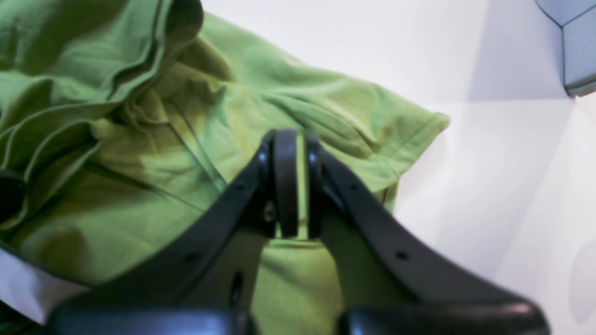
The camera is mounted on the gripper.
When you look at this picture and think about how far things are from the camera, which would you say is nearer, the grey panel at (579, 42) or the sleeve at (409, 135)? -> The sleeve is in front.
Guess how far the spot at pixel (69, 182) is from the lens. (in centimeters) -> 16.0 centimeters, roughly.
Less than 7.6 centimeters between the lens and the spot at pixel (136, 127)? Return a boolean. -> false
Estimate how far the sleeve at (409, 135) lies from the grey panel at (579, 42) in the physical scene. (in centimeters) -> It comes to 29.4 centimeters.
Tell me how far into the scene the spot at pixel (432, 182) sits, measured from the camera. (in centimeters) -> Approximately 23.5 centimeters.
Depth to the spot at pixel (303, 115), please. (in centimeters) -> Approximately 19.6 centimeters.
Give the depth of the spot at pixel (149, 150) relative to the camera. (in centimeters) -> About 17.6 centimeters from the camera.
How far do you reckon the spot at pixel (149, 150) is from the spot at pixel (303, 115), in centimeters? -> I'd say 11.3 centimeters.
